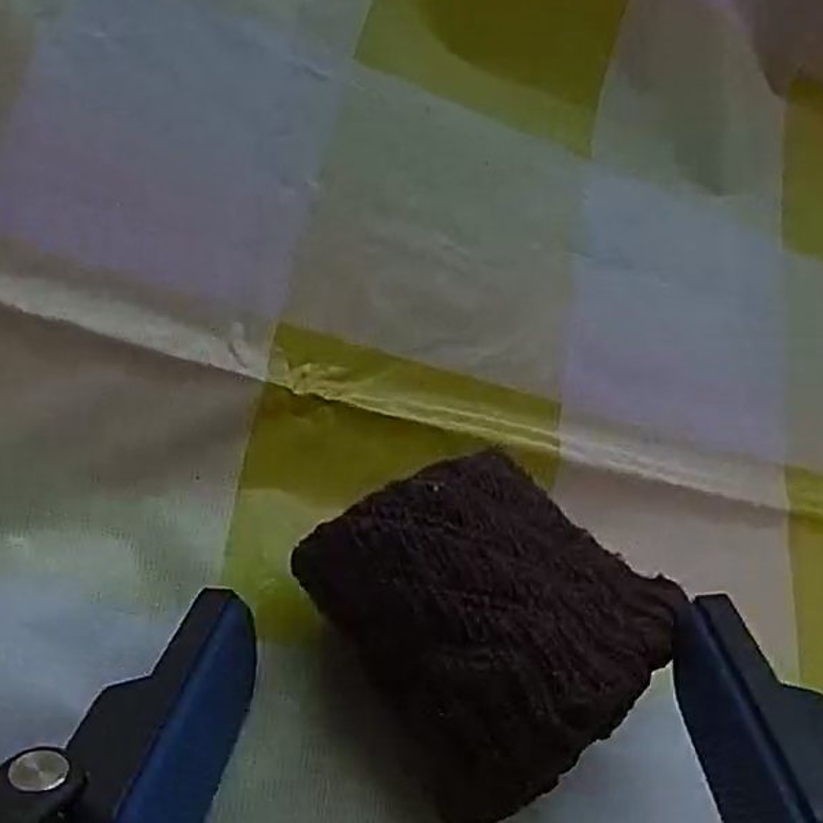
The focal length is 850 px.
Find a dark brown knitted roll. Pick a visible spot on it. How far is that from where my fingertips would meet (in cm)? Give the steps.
Where the fingertips would meet: pixel (457, 607), depth ~ 13.1 cm
Dark brown knitted roll: pixel (510, 638), depth ~ 11.0 cm
Forward = object depth - fingertip depth = 11.0 - 13.1 = -2.1 cm
Right of the fingertips ~ 0.7 cm
Down from the fingertips ~ -0.1 cm
Straight-line distance = sqrt(forward**2 + right**2 + down**2) = sqrt((-2.1)**2 + 0.7**2 + (-0.1)**2) = 2.2 cm
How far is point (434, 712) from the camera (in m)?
0.108
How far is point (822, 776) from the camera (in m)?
0.075
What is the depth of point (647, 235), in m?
0.182
